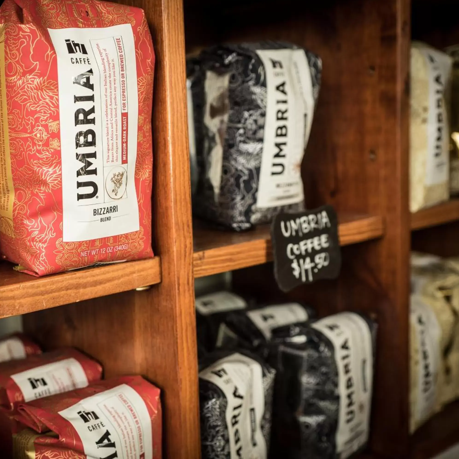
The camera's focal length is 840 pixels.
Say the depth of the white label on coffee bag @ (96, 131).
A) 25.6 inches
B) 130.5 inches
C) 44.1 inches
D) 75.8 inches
A) 25.6 inches
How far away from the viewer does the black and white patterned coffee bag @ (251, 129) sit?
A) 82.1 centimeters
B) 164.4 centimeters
A) 82.1 centimeters
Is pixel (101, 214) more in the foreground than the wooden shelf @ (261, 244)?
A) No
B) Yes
B) Yes
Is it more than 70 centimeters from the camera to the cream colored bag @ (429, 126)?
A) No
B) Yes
B) Yes
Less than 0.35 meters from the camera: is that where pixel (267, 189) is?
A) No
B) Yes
A) No
